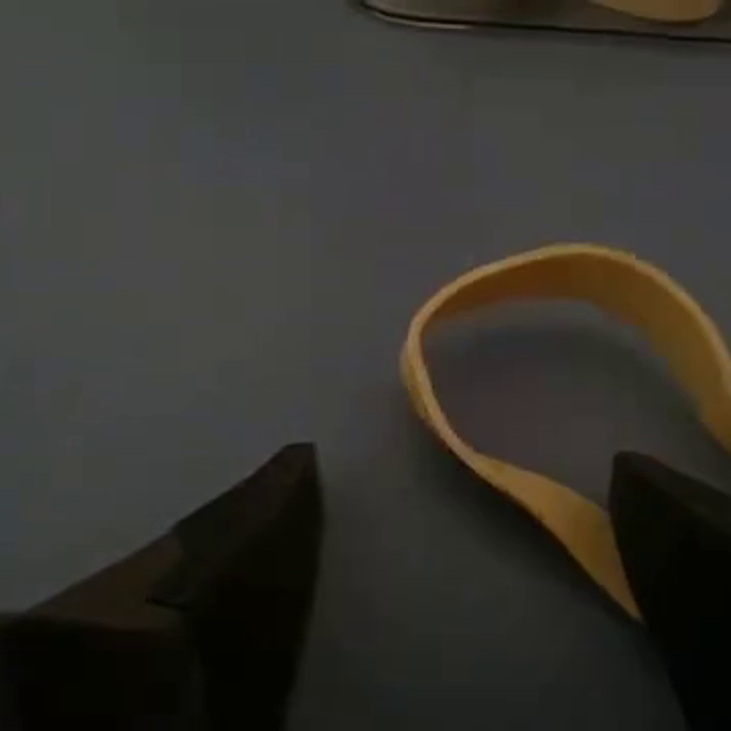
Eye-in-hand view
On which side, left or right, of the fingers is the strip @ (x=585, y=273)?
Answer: Should be right.
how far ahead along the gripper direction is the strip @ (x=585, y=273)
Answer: 0.027 meters along the approach axis.
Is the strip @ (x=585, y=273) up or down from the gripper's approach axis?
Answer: It's up in the gripper's frame.
